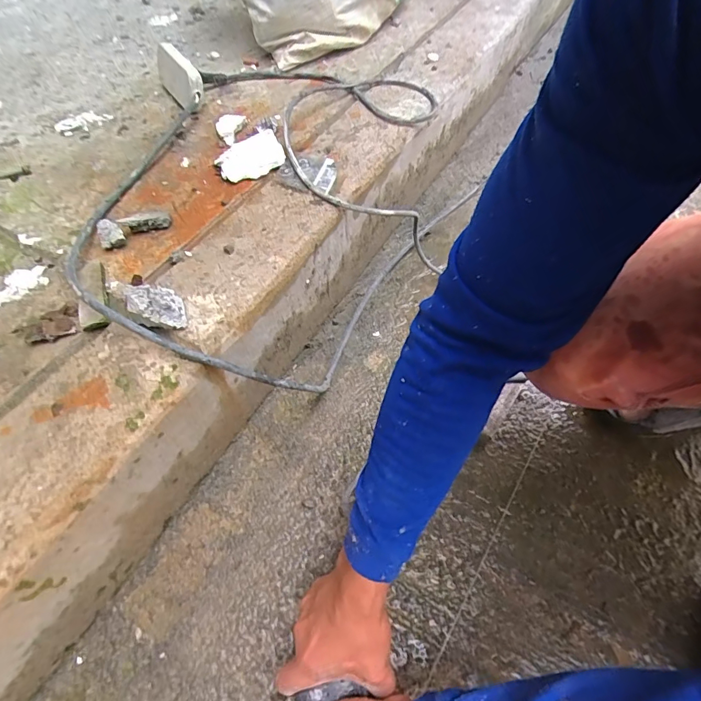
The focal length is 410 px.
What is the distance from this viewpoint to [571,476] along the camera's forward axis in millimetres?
535

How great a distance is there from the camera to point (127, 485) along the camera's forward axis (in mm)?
392

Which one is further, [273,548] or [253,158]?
[253,158]

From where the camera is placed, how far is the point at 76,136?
22.95 inches

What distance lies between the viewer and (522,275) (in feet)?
0.815

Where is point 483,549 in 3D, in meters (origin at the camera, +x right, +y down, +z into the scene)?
(0.160, 0.238, 0.491)

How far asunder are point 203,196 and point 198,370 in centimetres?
25.3

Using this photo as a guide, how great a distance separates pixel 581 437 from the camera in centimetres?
56.0

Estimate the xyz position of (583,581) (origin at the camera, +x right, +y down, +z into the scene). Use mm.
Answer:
(269, 268, 474)

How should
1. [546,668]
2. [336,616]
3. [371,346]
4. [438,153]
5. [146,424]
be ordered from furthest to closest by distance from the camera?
1. [438,153]
2. [371,346]
3. [546,668]
4. [146,424]
5. [336,616]

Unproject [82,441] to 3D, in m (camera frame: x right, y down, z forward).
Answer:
(-0.239, 0.081, 0.366)

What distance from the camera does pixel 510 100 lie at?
94.9cm

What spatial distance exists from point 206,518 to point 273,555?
96mm

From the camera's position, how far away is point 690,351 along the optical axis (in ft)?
0.955

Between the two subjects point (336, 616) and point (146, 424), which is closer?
point (336, 616)

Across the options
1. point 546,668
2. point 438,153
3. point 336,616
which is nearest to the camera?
point 336,616

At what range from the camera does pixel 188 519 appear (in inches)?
19.95

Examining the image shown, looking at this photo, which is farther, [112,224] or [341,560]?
[112,224]

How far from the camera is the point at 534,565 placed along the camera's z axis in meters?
0.482

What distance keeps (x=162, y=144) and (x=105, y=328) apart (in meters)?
0.309

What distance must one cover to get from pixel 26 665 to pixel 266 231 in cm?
49.8

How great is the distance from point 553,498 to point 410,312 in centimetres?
33.6

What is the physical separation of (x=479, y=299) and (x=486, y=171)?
69.7 centimetres
